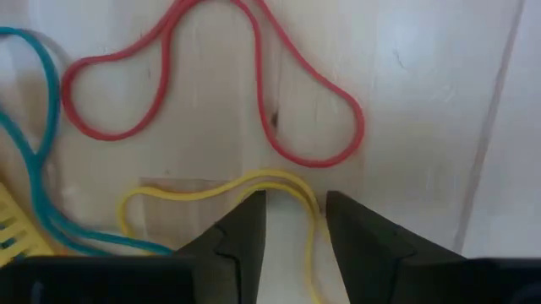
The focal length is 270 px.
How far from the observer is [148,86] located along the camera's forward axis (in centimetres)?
10.1

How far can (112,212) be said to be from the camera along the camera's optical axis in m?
0.119

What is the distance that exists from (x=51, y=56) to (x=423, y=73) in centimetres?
13.4

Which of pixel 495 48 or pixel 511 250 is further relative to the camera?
pixel 511 250

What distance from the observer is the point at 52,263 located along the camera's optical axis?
35 millimetres

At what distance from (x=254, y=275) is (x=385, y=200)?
59 millimetres

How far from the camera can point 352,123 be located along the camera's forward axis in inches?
3.91

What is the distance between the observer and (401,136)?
0.099m

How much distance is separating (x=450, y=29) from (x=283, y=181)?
0.077 meters

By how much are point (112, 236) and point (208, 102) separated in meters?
0.075

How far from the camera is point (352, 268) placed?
0.268 feet

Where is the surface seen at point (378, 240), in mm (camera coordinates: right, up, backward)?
(26, -21, -67)

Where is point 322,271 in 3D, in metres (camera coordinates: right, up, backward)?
(0.022, -0.051, -0.119)

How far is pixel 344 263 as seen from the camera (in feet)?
0.288

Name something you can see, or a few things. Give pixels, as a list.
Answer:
- yellow band [211, 190]

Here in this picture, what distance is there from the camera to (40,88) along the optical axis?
10.4 cm

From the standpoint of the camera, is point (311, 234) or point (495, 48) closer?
point (495, 48)
